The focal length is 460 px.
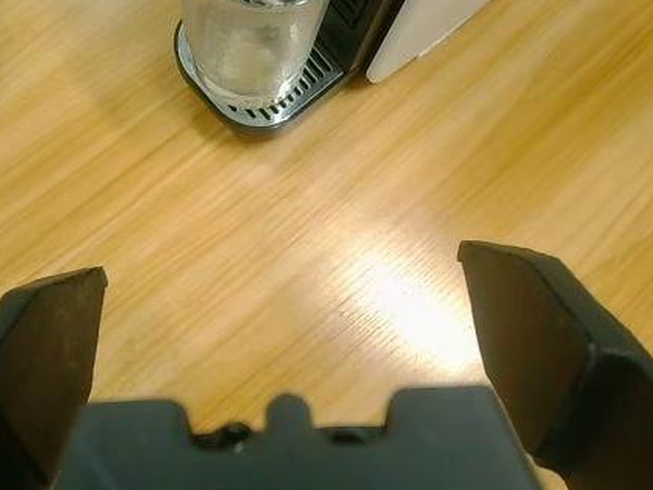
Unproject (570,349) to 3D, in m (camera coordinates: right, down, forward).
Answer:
(0.042, 0.018, 0.083)

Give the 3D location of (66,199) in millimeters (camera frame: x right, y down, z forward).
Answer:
(-148, -27, 252)

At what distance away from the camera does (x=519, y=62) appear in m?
0.35

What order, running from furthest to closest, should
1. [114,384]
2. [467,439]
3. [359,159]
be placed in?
[359,159] > [114,384] > [467,439]

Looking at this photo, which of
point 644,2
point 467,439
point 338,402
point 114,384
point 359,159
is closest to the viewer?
point 467,439

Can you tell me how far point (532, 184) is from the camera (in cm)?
33.4

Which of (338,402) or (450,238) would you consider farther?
(450,238)

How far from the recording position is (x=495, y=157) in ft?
1.08

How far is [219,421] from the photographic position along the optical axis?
246mm

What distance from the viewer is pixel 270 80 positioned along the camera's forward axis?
0.814ft

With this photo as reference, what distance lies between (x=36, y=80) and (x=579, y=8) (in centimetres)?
37.7

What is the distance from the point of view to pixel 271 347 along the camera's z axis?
0.863ft

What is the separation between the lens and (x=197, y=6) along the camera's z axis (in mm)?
201

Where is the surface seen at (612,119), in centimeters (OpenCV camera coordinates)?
(20.2, -8.7, 36.2)

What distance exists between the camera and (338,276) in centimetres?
28.4

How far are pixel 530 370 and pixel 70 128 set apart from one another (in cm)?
27.0

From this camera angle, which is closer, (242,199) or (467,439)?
(467,439)

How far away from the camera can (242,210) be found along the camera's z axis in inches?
10.92

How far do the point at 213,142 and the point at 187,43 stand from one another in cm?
5.4

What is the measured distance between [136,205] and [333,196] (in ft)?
0.39

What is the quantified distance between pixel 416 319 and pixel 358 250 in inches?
2.24

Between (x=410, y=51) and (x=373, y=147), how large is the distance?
60mm

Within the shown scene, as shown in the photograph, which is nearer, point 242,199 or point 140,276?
point 140,276
